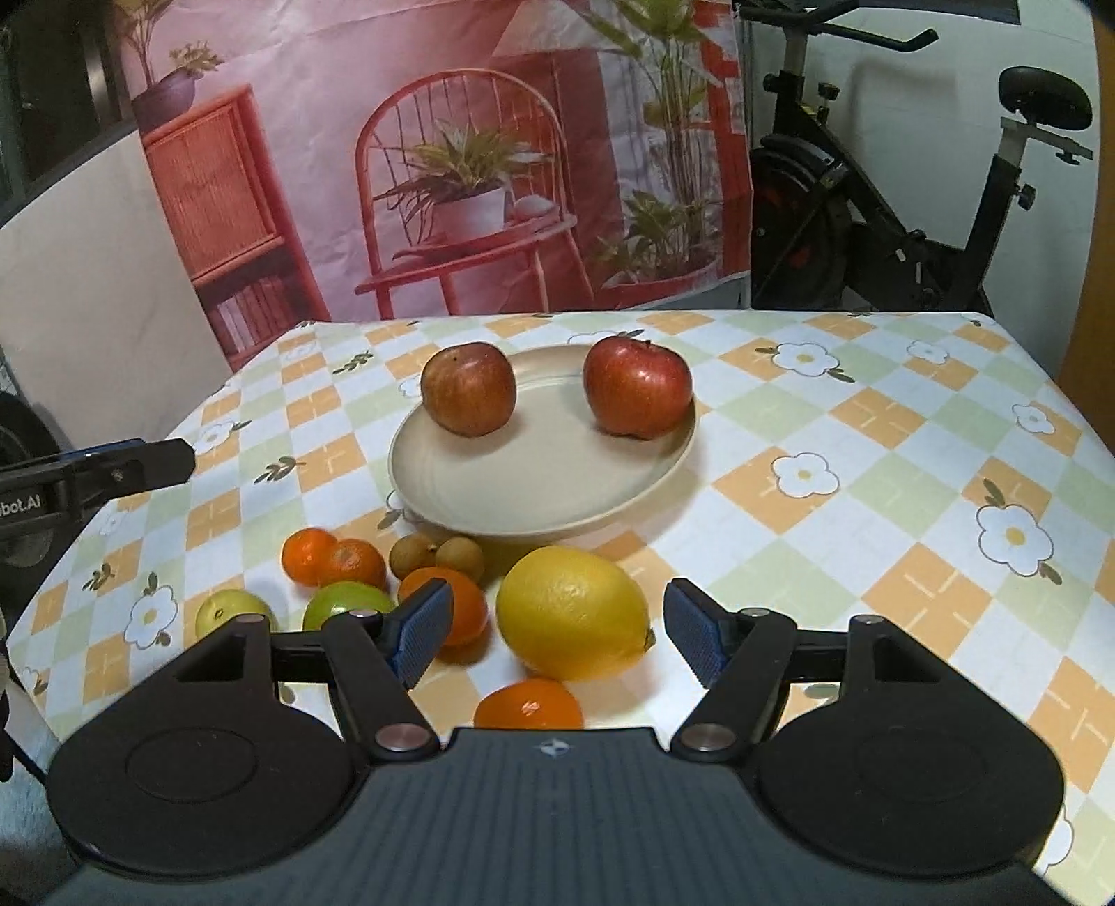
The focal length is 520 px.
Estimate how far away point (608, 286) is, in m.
1.100
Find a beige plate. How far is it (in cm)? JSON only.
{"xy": [543, 476], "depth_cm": 31.6}
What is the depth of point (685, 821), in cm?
4.2
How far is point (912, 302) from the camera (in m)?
0.940
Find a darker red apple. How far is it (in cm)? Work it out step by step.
Position in the image: (636, 382)
Endpoints: (583, 380), (692, 396)
Apparent size = sqrt((692 - 583)^2 + (396 - 380)^2) = 110 px
Real size ≈ 6.6 cm
Depth = focal length * real size / apparent size = 520 * 6.6 / 110 = 31.2 cm
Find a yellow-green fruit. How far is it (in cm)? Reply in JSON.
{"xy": [575, 617], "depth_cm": 18.4}
